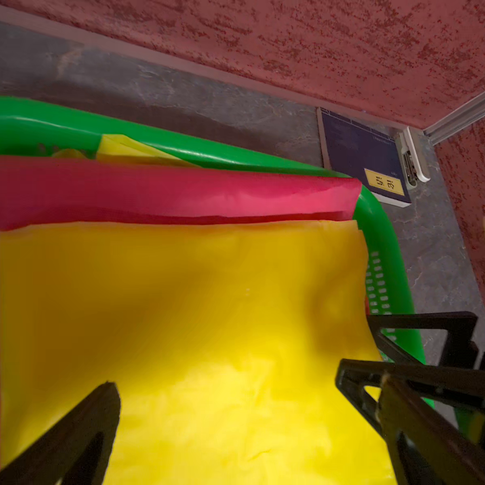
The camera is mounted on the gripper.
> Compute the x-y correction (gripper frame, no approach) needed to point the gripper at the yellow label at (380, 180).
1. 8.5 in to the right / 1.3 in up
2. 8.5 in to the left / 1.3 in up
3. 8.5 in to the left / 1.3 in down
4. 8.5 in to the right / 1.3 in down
4
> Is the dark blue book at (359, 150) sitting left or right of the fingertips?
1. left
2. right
2
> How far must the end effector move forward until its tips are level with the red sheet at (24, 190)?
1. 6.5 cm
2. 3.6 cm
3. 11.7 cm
1
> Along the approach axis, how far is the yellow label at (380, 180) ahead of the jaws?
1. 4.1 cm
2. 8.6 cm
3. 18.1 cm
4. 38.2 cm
4
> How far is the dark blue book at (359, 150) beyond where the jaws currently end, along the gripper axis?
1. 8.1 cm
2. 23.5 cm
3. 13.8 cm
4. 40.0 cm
4
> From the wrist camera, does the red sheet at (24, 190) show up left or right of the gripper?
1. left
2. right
1
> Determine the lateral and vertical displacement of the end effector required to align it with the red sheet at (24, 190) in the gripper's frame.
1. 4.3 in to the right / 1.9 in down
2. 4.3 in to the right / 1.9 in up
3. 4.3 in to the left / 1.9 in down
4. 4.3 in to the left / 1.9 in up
4
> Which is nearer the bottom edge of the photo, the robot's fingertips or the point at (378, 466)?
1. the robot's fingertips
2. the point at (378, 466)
2
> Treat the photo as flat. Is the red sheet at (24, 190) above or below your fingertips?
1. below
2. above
2
